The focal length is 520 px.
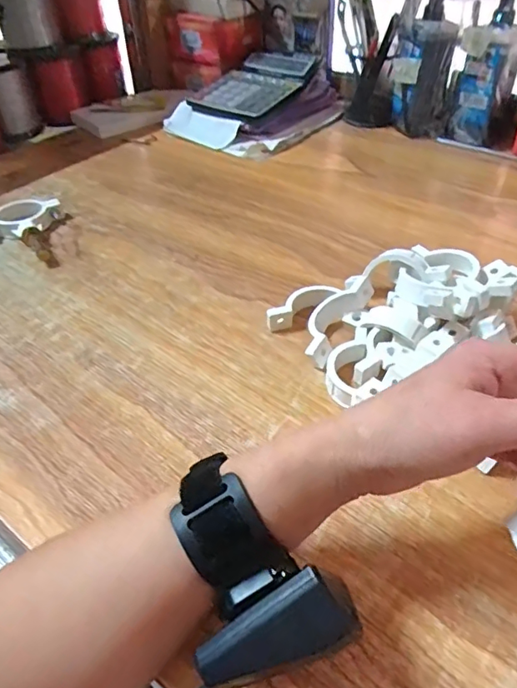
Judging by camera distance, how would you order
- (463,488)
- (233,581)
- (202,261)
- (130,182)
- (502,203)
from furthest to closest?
(130,182)
(502,203)
(202,261)
(463,488)
(233,581)

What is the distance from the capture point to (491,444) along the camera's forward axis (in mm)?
201

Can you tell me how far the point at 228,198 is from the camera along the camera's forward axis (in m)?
0.636

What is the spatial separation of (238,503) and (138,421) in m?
0.166

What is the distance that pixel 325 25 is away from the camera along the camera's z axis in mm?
813

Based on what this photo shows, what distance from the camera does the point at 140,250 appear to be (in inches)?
21.33

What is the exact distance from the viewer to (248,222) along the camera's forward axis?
1.949ft

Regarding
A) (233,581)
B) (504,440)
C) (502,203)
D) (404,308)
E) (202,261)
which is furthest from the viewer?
(502,203)

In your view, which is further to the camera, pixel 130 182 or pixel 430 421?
pixel 130 182

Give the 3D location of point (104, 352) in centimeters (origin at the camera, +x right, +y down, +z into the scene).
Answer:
(-12.7, 0.7, 42.9)

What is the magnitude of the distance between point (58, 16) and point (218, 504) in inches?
34.43

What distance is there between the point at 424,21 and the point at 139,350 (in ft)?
1.877

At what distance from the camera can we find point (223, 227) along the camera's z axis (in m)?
0.574

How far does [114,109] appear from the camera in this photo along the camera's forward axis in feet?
2.741

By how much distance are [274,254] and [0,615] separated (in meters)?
0.395

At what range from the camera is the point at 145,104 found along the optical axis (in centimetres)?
85.2

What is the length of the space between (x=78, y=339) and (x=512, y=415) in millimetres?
350

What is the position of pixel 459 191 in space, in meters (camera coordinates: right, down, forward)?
(0.247, -0.188, 0.640)

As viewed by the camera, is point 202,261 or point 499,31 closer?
point 202,261

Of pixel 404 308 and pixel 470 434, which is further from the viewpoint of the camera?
pixel 404 308

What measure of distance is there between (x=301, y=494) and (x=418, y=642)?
10.9 centimetres

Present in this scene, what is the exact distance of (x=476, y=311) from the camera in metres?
0.406

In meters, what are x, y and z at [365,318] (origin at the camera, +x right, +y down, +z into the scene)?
(0.089, -0.021, 0.432)
